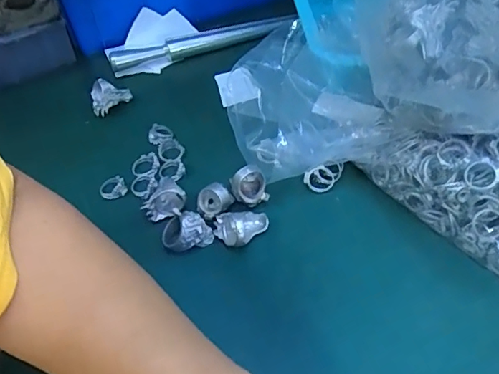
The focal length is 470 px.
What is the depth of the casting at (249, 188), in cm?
36.7
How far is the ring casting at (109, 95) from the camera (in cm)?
44.7
